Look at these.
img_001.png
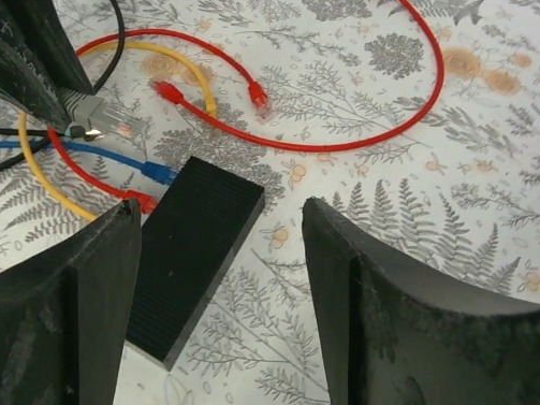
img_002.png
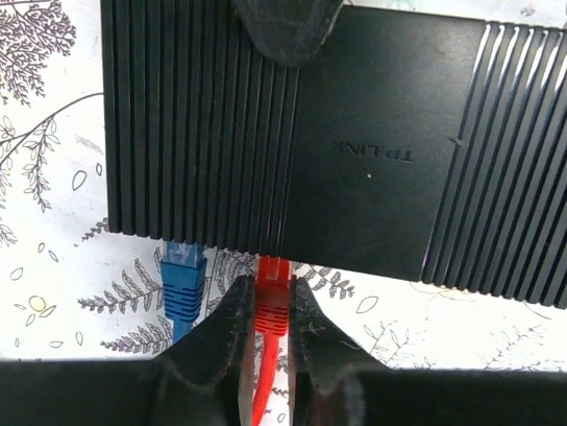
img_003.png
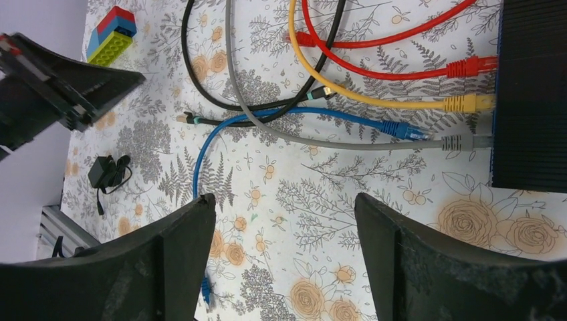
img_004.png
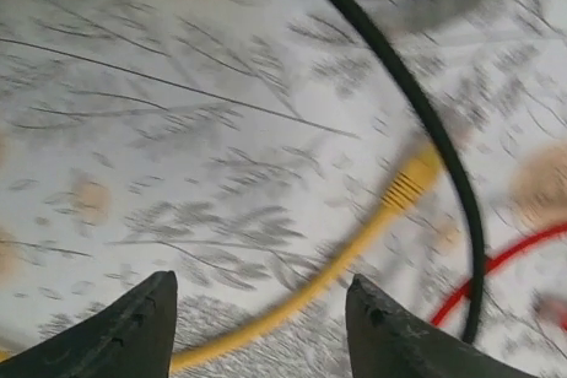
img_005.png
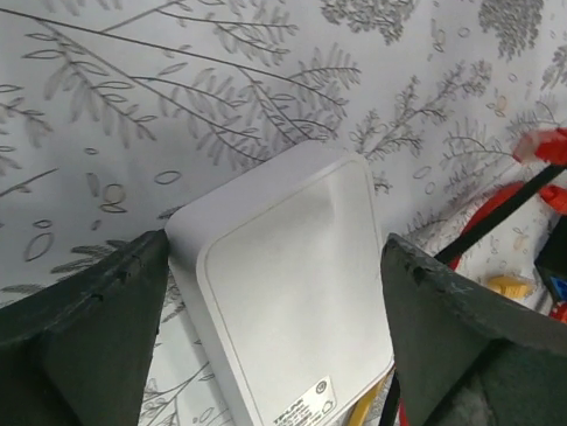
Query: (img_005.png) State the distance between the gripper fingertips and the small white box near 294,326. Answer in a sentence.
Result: The small white box near 294,326 is 0.032 meters away.
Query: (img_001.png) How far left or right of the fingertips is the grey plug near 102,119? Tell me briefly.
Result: 0.052 meters left, roughly.
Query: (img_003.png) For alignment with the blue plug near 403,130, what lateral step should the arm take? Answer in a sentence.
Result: It comes to 0.102 meters right.
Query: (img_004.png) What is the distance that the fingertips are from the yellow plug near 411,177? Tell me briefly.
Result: 0.095 meters from the fingertips.
